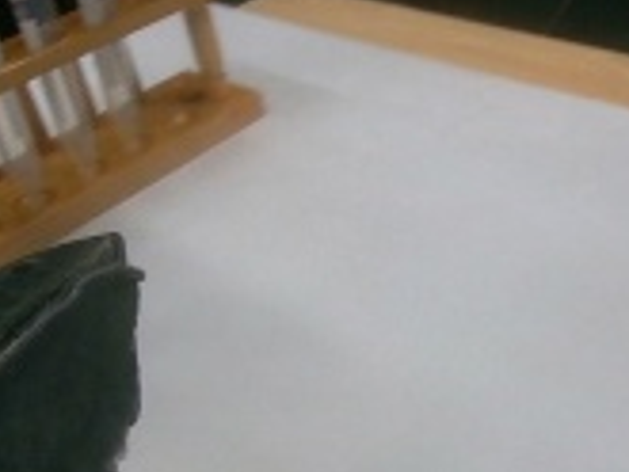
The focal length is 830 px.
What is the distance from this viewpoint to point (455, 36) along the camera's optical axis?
58.2cm

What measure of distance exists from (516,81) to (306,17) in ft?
0.787

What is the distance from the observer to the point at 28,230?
40.8cm

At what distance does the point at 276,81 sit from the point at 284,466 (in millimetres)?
297

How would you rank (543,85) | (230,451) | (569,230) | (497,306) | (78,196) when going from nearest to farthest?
(230,451), (497,306), (569,230), (78,196), (543,85)

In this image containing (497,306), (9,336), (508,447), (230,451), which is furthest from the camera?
(497,306)

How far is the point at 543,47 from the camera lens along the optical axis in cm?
54.5

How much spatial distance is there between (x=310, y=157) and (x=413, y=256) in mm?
107

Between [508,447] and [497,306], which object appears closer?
[508,447]

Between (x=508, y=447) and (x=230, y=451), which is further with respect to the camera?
(x=230, y=451)

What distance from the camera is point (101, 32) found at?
0.405m

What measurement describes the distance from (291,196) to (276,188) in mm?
11

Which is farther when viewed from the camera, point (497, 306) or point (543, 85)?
point (543, 85)

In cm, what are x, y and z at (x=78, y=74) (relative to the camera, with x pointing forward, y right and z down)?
(43.0, -11.4, -8.0)

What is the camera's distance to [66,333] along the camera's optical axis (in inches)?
3.02

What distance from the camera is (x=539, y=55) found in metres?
0.535

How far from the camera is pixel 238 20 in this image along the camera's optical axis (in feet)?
2.023

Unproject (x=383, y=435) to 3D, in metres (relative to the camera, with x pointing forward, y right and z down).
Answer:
(0.283, 0.024, 0.068)

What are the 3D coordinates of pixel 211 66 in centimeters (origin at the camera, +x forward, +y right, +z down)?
(47.3, -5.5, -9.5)

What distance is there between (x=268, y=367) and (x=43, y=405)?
0.250 metres

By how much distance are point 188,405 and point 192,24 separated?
0.228m

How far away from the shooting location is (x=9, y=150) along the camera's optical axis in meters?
0.410

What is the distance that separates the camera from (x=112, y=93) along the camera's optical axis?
44.2 centimetres
